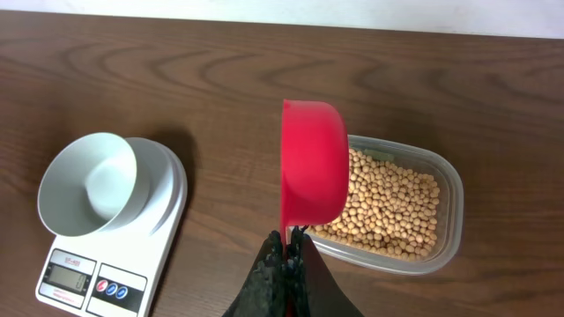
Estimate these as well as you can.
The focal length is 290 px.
Q1. gripper aperture needed for the bowl @ 94,181? A rough figure will do. Use a full sentence.
A1. The physical width of the bowl @ 94,181 comes out to 0.12 meters.

Q2. How far into the scene is the scale @ 102,268, counting from the camera? A rough figure will do. Use a full sentence.
A2. From where the picture was taken, the scale @ 102,268 is about 0.34 meters away.

